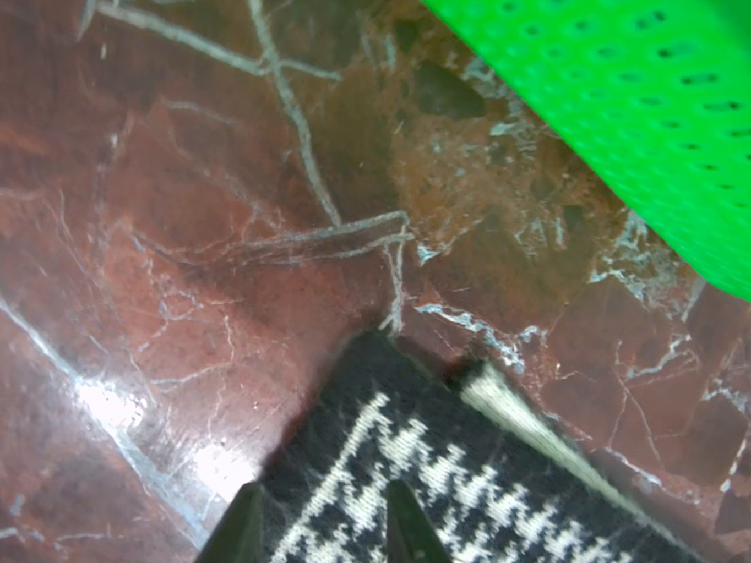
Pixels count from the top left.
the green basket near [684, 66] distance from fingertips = 111mm
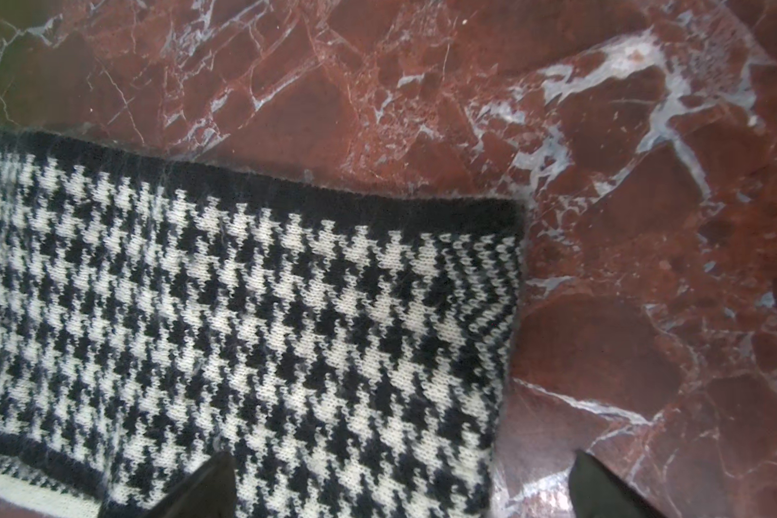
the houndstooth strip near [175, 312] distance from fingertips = 167mm
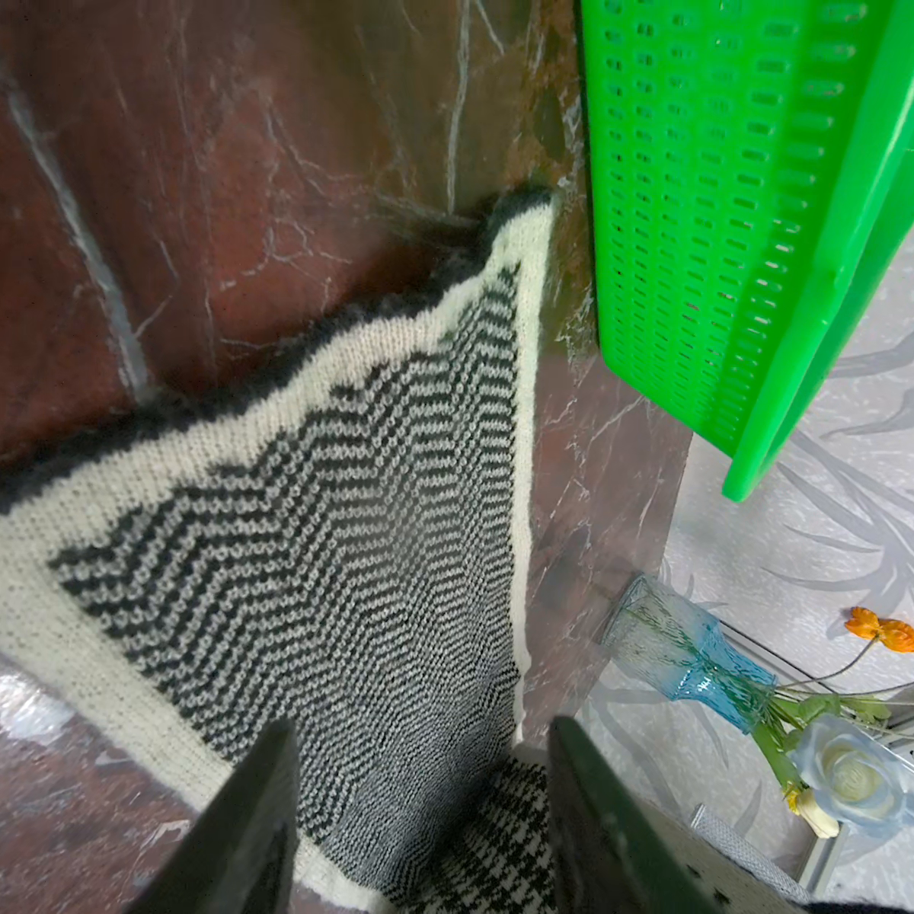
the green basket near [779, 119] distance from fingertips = 160mm
